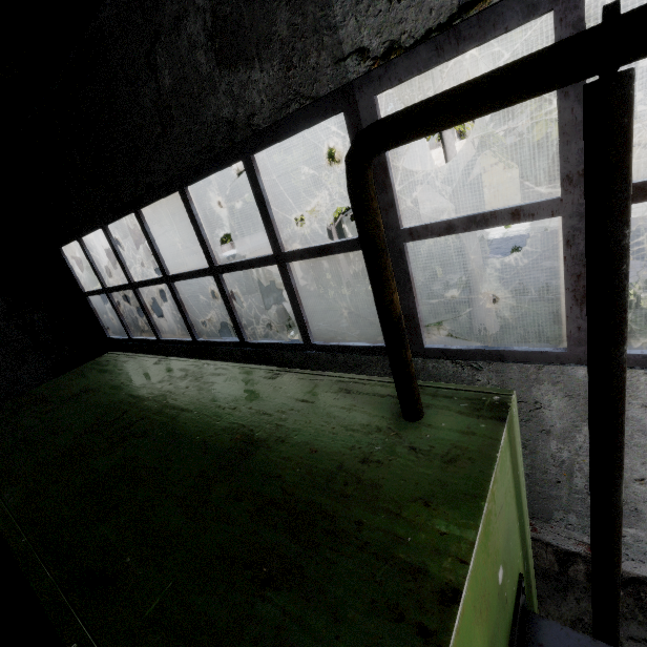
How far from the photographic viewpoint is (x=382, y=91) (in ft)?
8.51

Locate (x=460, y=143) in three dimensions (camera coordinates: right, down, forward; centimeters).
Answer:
(894, -1173, 2176)

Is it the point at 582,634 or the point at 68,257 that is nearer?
the point at 582,634

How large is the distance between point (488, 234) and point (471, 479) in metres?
20.5

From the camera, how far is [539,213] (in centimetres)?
235

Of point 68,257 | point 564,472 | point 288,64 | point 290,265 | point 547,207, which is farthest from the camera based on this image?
point 68,257

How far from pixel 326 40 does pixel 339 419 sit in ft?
9.34

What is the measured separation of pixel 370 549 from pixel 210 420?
1693mm

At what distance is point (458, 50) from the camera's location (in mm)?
2209

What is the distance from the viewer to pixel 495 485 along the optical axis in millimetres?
1515

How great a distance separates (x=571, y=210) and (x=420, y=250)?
688 inches

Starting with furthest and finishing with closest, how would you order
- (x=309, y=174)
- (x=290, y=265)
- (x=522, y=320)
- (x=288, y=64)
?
(x=309, y=174), (x=522, y=320), (x=290, y=265), (x=288, y=64)

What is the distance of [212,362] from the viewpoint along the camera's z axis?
3.82 metres

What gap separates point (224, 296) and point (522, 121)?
6014 millimetres

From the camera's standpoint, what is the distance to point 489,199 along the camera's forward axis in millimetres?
20446

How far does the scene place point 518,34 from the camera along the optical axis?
5920 mm

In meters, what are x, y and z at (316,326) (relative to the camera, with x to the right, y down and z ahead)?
(-0.21, 0.09, 10.41)

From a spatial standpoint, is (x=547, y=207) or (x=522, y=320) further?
(x=522, y=320)

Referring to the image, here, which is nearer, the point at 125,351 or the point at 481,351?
the point at 481,351

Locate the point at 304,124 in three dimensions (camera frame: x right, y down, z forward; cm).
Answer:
(-18, -180, 304)

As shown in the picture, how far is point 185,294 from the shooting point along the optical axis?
13098mm

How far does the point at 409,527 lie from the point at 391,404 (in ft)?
2.81

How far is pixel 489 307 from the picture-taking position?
8.77 meters
